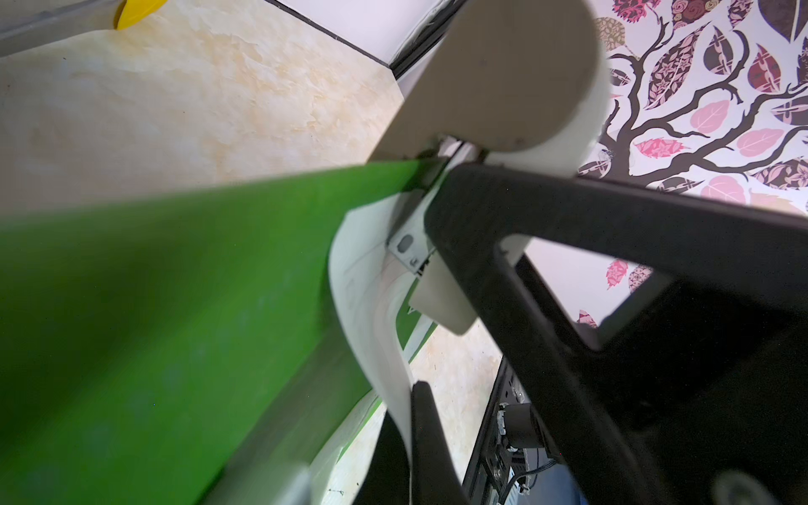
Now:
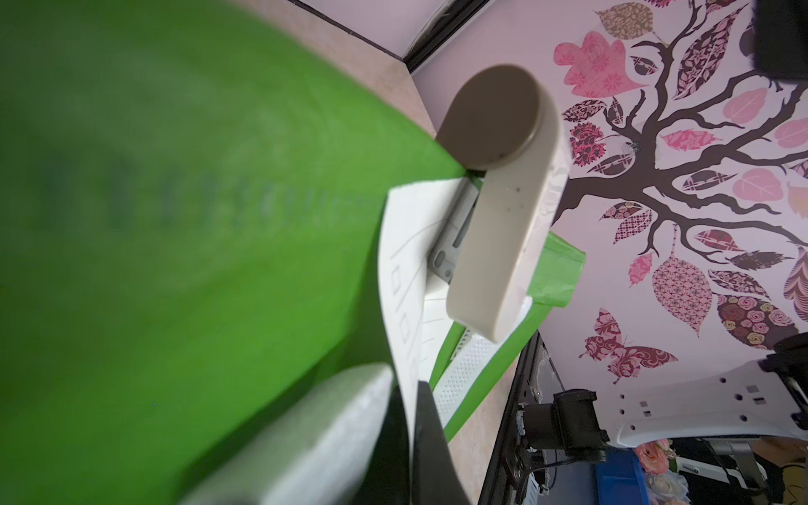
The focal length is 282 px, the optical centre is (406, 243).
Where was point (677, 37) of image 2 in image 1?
[647, 51]
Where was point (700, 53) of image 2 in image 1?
[668, 66]
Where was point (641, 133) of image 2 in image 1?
[616, 140]
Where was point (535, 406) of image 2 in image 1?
[516, 406]
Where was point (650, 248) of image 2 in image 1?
hidden
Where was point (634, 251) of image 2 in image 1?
hidden
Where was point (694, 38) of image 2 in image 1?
[663, 52]
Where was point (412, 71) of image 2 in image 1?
[397, 77]
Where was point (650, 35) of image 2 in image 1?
[623, 48]
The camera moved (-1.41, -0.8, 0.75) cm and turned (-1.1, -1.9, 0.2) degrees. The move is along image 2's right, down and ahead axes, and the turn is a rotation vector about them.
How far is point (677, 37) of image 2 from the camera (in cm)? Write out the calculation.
In image 1: (647, 51)
Lens distortion: small, but non-square pixels can throw off triangulation
Estimated depth: about 52.8 cm
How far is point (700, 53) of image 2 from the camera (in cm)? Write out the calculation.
In image 1: (668, 66)
Lens distortion: small, but non-square pixels can throw off triangulation
Estimated depth: about 51.8 cm
